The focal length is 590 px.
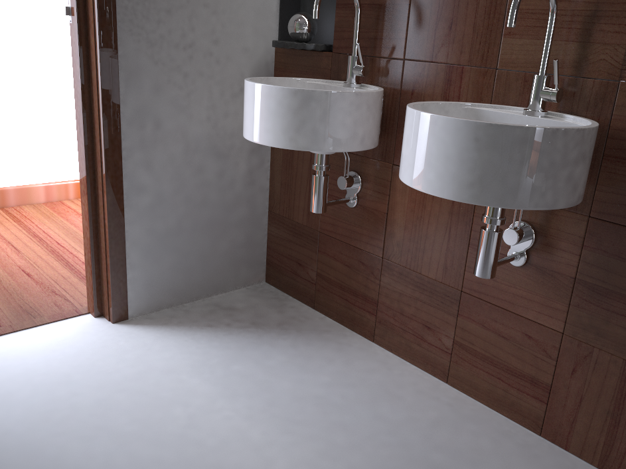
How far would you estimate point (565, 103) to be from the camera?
140 cm

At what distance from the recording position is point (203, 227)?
2208 millimetres

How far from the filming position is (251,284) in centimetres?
245

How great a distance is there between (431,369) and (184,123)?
1167 millimetres

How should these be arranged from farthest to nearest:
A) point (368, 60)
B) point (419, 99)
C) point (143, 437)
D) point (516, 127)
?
point (368, 60), point (419, 99), point (143, 437), point (516, 127)

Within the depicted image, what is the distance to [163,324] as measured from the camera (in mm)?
2089

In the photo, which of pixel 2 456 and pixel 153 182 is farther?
pixel 153 182

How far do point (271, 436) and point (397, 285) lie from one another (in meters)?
0.65

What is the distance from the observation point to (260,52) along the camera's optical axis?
216 centimetres

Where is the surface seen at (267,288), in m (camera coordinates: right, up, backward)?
(-0.19, -0.22, -2.44)

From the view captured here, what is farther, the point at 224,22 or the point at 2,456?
the point at 224,22

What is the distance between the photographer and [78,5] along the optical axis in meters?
1.78

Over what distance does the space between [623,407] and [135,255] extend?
155 cm

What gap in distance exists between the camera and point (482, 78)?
5.13 feet

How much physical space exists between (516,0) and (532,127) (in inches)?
12.1

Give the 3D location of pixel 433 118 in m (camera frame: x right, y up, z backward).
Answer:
(0.25, 0.24, -1.20)

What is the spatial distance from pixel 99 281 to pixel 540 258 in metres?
1.45

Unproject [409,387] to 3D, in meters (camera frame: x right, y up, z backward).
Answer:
(0.30, -0.47, -1.80)

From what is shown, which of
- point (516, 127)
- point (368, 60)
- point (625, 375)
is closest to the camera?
point (516, 127)

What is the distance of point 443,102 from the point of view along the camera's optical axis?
148cm

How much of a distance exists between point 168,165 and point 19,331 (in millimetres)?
741

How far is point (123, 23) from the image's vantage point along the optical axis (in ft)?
5.92

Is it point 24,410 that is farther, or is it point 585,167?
point 24,410
